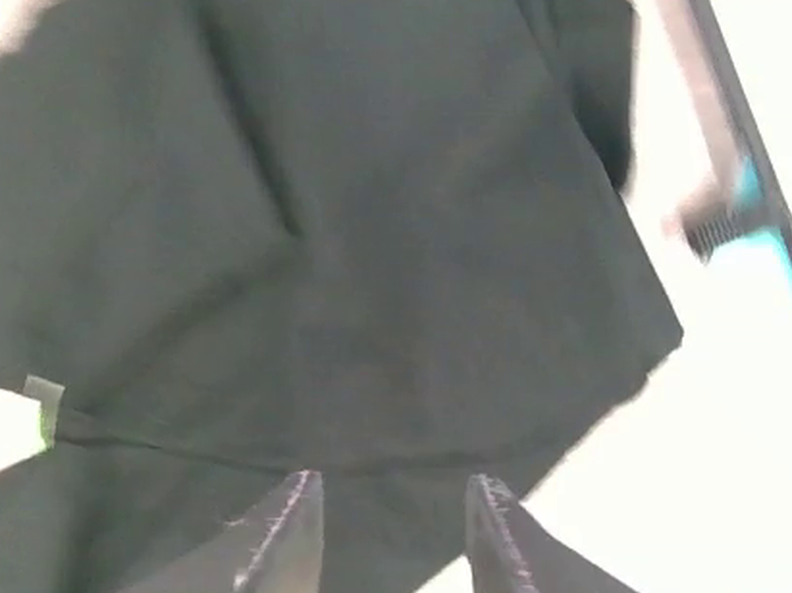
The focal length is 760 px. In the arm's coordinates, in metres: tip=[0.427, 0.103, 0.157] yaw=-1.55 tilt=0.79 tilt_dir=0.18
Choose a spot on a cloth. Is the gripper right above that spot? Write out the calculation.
Cloth: pixel (280, 199)
Spot straight below the gripper: (454, 414)
Error right in the image: about -0.064 m
Error up in the image: about 0.078 m
Image right, in the arm's axes = (cos(yaw), sin(yaw)) = (cos(-1.55), sin(-1.55)) = (0.021, -1.000)
Image up, in the arm's axes = (-sin(yaw), cos(yaw)) = (1.000, 0.021)
Move = error right * image right + error up * image up = -0.064 * (0.021, -1.000) + 0.078 * (1.000, 0.021) = (0.077, 0.066) m
Target = tip + move = (0.427, 0.103) + (0.077, 0.066) = (0.504, 0.169) m
Length of the move = sqrt(0.077^2 + 0.066^2) = 0.101 m
Lined up (within 0.02 m)? 0.101 >= 0.02, so no
